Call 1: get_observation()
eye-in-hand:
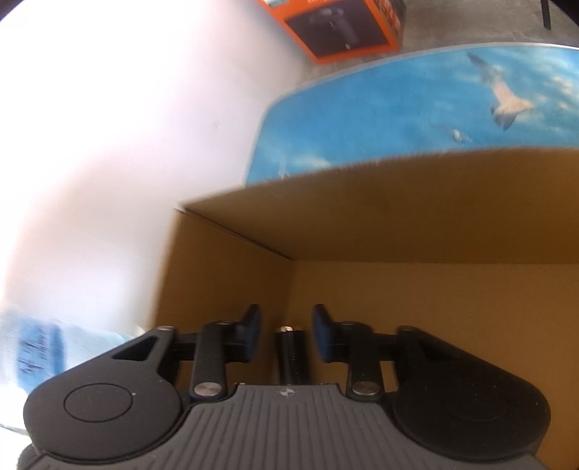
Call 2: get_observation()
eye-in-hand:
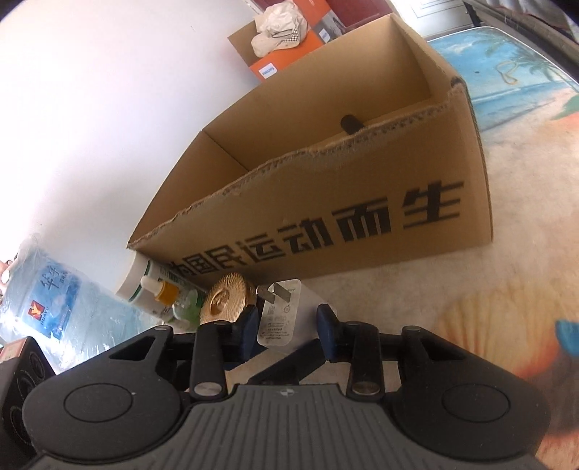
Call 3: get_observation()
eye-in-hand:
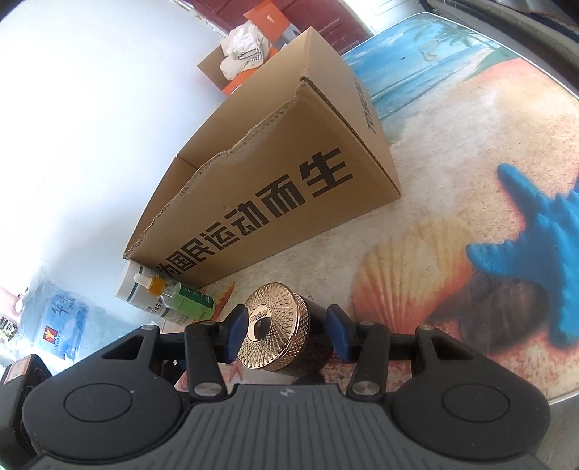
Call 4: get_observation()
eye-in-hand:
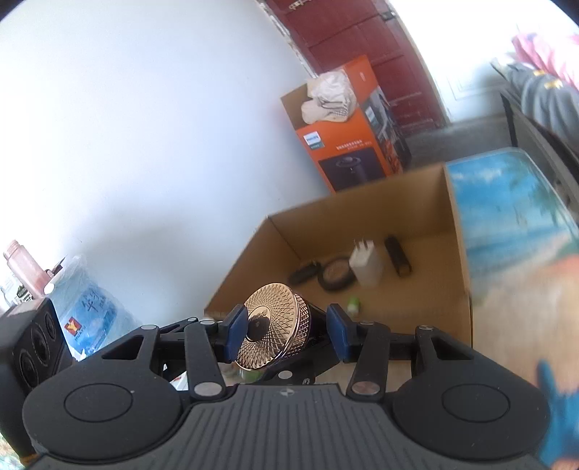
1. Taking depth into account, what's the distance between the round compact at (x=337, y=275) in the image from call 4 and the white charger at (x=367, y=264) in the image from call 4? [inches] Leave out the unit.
3.1
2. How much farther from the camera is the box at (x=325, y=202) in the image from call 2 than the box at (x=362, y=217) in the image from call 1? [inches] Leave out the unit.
0.9
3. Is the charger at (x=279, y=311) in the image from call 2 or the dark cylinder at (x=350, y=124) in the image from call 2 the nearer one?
charger
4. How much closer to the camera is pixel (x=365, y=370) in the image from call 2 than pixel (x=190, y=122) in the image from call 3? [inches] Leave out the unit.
43.4
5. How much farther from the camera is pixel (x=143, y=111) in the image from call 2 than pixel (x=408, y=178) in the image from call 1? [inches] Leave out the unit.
29.5
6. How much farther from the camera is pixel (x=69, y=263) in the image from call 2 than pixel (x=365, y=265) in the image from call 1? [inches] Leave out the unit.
17.1
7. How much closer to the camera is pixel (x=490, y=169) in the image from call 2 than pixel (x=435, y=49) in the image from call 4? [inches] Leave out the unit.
41.8
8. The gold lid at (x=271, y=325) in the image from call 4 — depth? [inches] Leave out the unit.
5.5
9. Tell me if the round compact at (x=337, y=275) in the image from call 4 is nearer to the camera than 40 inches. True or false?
True
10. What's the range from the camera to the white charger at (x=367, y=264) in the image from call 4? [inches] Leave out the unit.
13.4
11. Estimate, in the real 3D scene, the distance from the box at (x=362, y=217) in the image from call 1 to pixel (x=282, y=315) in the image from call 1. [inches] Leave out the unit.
4.6
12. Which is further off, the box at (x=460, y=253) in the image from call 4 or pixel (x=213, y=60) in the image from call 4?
pixel (x=213, y=60) in the image from call 4
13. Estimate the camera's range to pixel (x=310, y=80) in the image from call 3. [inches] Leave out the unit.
4.8
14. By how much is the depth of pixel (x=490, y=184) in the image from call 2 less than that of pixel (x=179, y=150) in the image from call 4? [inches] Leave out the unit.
31.8
